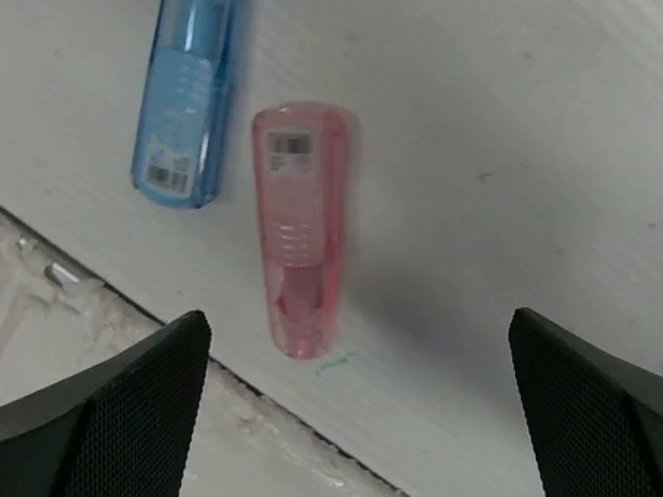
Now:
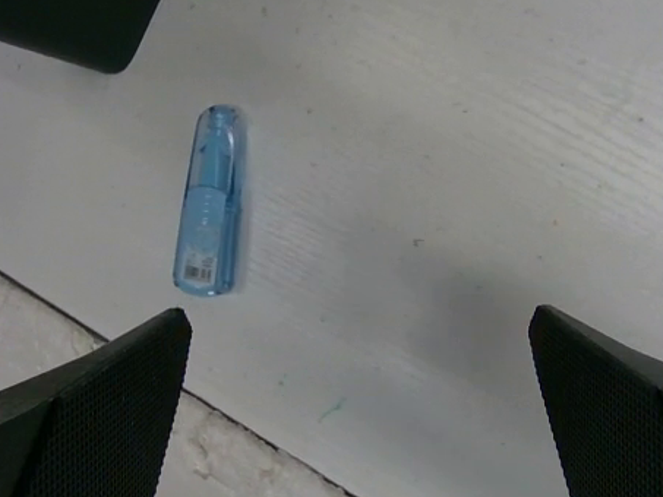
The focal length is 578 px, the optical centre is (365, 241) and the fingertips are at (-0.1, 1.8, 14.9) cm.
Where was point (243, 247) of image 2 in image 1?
[233, 141]
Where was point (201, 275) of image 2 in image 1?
[172, 181]
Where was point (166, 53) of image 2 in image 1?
out of view
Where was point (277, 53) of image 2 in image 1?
out of view
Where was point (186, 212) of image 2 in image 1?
[152, 85]
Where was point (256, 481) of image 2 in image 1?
[234, 431]
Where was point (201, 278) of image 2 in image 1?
[171, 185]
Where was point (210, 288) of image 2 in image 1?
[184, 200]
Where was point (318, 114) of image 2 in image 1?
out of view
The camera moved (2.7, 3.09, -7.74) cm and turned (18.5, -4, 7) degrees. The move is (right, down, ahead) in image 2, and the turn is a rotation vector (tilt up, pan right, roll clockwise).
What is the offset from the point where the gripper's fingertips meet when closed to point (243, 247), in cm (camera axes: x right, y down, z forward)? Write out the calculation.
Same point in image 1: (233, 141)
Lens distortion: small
Corrected for the turn = (233, 141) rotated by (-18.5, 4, -7) degrees = (275, 343)
Shift in y = 343 - 247 = 96 px
Pixels from centre = 343 - 241 = 102 px
Depth = (focal length × move down - pixels from centre × move ahead) / shift = (578 × 3.09 - 102 × (-7.74)) / 96 = (1786.02 - (-789.48)) / 96 = 2575.5 / 96 = 26.8 cm
Right of the camera = (x - centre x) × depth / focal length = (243 - 365) × 26.8 / 578 = -5.7 cm
Down from the camera = (y - centre y) × depth / focal length = (247 - 241) × 26.8 / 578 = 0.3 cm
From the fingertips = (right, down, depth) - fingertips = (-5.7, 0.3, 26.8) - (-0.1, 1.8, 14.9) = (-5.6, -1.5, 11.9) cm
Between the fingers? no
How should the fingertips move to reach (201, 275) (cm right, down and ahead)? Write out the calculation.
Same point in image 1: (172, 181)
Lens distortion: small
Corrected for the turn = (172, 181) rotated by (-18.5, 4, -7) degrees = (218, 391)
Shift in y = 391 - 275 = 116 px
Pixels from centre = 391 - 241 = 150 px
Depth = (focal length × move down - pixels from centre × move ahead) / shift = (578 × 3.09 - 150 × (-7.74)) / 116 = (1786.02 - (-1161)) / 116 = 2947.02 / 116 = 25.4 cm
Right of the camera = (x - centre x) × depth / focal length = (201 - 365) × 25.4 / 578 = -7.2 cm
Down from the camera = (y - centre y) × depth / focal length = (275 - 241) × 25.4 / 578 = 1.5 cm
From the fingertips = (right, down, depth) - fingertips = (-7.2, 1.5, 25.4) - (-0.1, 1.8, 14.9) = (-7.1, -0.3, 10.5) cm
Between the fingers? no
